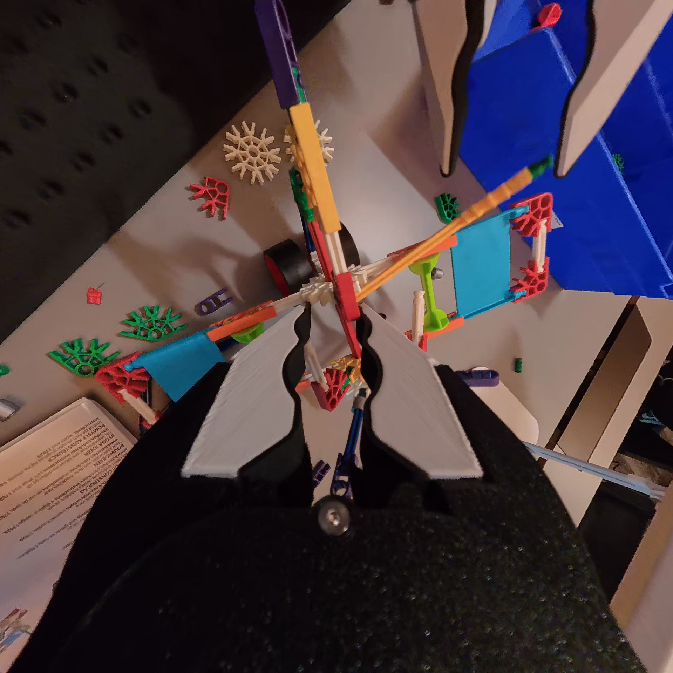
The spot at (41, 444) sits 6.3 in from the camera.
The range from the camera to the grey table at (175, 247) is 7.4 in.
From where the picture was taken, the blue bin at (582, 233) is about 10.4 in away.
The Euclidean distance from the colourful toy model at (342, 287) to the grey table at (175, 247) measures 5.4 in.
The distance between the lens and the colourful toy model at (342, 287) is 4.6 in.
